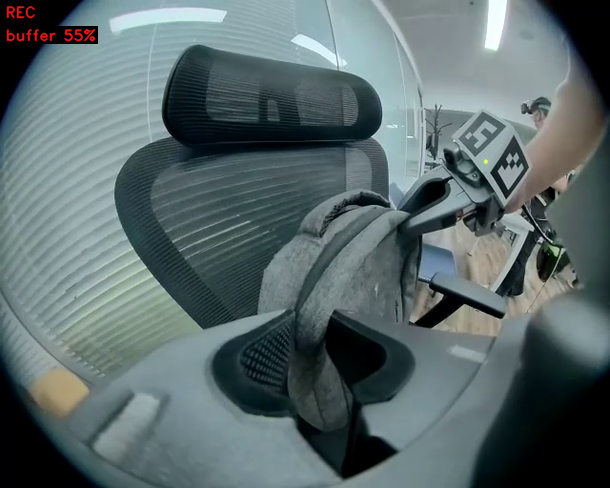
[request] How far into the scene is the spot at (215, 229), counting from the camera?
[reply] 18.2 cm
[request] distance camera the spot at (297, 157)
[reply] 23.6 cm
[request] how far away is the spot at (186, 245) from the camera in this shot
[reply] 16.0 cm
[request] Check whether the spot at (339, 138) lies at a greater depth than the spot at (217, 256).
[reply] yes
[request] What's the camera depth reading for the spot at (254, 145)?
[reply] 18.5 cm
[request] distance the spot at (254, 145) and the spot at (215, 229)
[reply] 13.5 cm
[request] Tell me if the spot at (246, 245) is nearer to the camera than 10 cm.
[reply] no
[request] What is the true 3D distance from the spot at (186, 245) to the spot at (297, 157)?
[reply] 22.5 cm
